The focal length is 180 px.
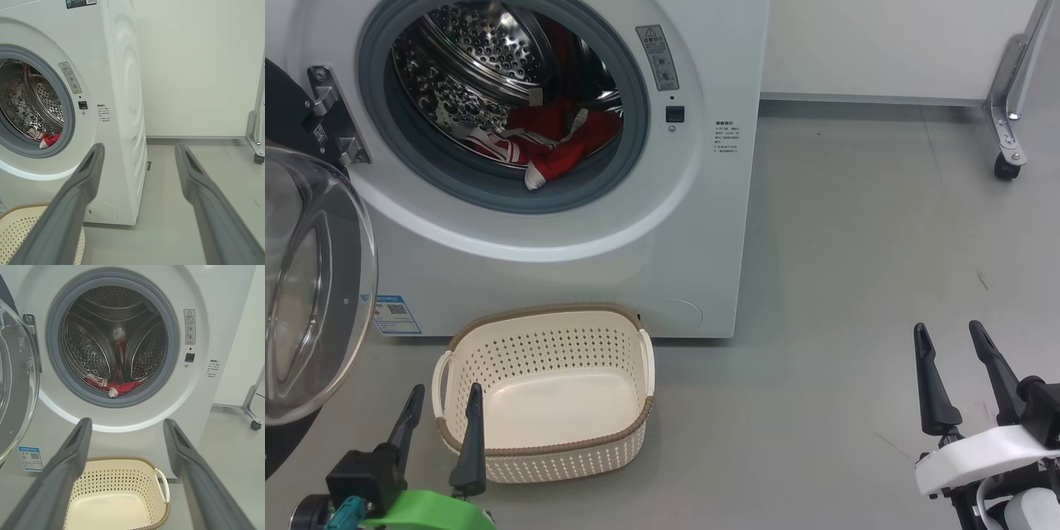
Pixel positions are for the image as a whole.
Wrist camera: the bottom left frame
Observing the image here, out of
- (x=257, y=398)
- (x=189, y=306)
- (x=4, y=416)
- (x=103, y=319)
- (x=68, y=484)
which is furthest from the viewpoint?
(x=257, y=398)

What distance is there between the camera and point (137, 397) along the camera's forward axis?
51.7 centimetres

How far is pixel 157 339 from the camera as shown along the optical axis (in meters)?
0.80

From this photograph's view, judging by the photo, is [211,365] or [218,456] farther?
[218,456]

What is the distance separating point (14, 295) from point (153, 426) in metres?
0.47

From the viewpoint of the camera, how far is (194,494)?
0.207 ft

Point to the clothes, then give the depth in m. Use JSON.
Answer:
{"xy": [114, 388], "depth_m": 0.549}

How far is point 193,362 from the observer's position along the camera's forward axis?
0.48 metres

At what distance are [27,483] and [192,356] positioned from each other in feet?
2.16

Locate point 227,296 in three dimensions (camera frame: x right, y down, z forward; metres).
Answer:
(0.208, -0.220, 0.403)

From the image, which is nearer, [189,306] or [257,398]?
[189,306]

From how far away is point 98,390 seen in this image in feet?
1.82

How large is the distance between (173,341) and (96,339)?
409 millimetres

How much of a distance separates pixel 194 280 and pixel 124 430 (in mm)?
411

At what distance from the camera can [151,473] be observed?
0.54 metres

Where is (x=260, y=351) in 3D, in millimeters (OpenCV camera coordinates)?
(741, -267, 1056)

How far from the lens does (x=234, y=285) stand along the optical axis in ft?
1.29

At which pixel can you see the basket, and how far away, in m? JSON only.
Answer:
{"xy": [119, 501], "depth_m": 0.569}

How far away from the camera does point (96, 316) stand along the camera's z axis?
28.87 inches
